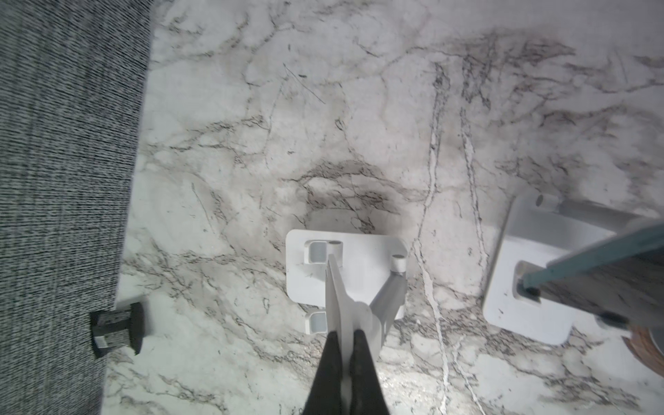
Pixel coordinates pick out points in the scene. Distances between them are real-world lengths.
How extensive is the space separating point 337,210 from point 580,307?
190mm

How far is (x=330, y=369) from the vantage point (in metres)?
0.071

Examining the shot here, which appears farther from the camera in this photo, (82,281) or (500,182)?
(82,281)

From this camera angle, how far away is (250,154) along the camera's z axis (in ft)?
0.840

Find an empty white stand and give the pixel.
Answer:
[345, 273]

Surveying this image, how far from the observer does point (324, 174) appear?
0.239 m

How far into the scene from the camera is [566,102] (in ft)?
0.634

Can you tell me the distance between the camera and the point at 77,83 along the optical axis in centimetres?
27.9

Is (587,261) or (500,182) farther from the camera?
(500,182)

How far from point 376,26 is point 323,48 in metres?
0.054

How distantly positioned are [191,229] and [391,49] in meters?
0.285

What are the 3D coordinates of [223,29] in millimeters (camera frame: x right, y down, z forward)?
(-133, -191, 259)

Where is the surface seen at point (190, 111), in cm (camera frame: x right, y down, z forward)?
(-17.8, -11.1, 27.1)

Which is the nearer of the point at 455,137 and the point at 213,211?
the point at 455,137

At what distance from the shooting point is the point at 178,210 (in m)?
0.278

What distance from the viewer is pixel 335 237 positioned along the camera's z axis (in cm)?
20.1

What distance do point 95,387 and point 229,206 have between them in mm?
385

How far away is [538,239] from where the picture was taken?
0.194m
